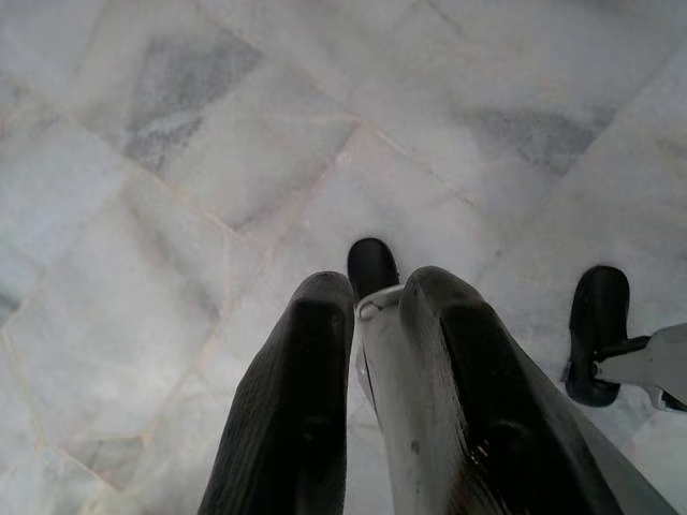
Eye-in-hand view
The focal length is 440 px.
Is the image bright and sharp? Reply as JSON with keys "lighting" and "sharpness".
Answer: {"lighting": "dim and soft", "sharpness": "slightly soft"}
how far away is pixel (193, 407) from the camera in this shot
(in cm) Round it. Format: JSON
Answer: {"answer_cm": 68}
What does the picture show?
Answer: A gripper's two dark fingers are seen from above over a pale, grey-veined stone floor, with a grey piece between them and rounded black parts that look like chair casters near the floor.
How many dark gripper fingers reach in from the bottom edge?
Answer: Two dark gripper fingers reach in from the bottom edge.
